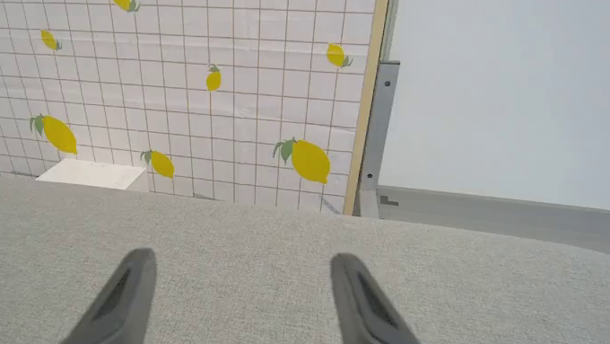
Operator: What's the z-distance of the spot at pixel (251,225) from the camera (millimeters)?
Robot: 388
Operator: Does the spot at pixel (361,44) fall at a range of less than 420 mm from the camera? Return a boolean.
Robot: False
Operator: the depth at the spot at pixel (61,3) (millimeters)?
Robot: 791
Operator: How far does the camera sit from the spot at pixel (257,322) (millimeters)?
Robot: 279
Operator: I'd like the distance from the camera to the spot at pixel (306,118). In millimeters, please.
Robot: 830
